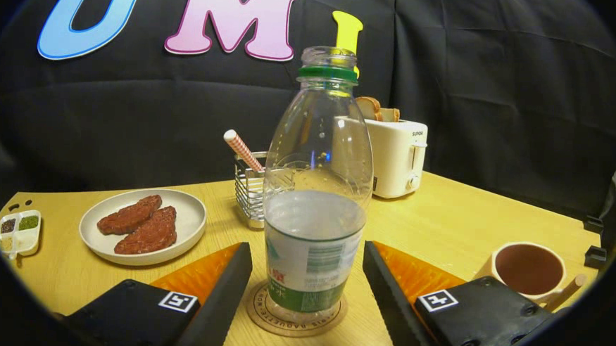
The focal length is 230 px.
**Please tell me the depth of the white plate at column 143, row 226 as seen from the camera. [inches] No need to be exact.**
10

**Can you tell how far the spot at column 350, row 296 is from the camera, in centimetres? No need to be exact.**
21

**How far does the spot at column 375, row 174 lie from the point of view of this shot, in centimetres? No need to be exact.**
43

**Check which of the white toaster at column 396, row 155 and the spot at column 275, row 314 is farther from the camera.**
white toaster at column 396, row 155

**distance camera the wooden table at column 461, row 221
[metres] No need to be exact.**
0.34

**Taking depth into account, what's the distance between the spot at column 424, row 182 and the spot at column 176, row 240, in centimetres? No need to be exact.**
57

